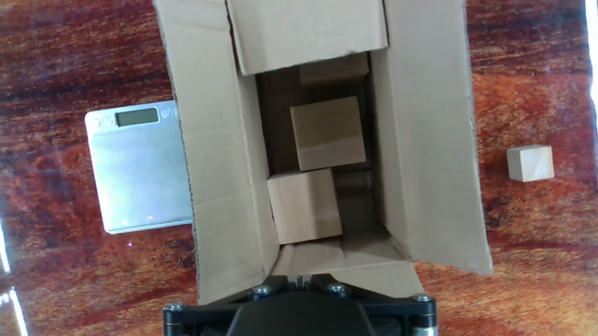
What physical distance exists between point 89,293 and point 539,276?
0.479 metres

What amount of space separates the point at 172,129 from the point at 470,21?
31.6 centimetres

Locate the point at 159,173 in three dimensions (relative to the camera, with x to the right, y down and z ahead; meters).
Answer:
(-0.145, -0.001, 0.429)

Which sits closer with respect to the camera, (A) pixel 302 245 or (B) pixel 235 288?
(B) pixel 235 288

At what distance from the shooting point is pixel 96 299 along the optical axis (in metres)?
0.458

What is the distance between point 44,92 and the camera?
0.438 metres

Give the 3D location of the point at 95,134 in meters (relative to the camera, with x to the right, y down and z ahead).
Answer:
(-0.209, -0.039, 0.428)

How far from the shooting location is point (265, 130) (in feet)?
1.403

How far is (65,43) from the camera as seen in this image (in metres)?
0.433

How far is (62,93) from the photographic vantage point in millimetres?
438

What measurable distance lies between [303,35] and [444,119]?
0.111m

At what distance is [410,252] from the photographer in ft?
0.999

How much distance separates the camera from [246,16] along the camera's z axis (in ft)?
0.947

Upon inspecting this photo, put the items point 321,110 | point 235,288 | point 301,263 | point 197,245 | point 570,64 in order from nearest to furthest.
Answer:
point 197,245, point 235,288, point 301,263, point 321,110, point 570,64

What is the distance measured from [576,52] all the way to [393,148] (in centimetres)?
25.6

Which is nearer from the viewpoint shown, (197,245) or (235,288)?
(197,245)

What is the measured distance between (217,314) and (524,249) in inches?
15.95

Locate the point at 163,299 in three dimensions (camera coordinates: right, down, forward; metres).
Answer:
(-0.150, 0.135, 0.456)

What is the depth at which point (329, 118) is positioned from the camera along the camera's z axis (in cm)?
37.4

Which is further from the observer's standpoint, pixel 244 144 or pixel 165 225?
pixel 165 225

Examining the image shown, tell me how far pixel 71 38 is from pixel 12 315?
0.306 meters

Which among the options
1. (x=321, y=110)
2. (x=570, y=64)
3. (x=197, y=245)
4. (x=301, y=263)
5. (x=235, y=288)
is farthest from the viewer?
(x=570, y=64)

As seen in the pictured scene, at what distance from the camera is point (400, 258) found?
31.7cm
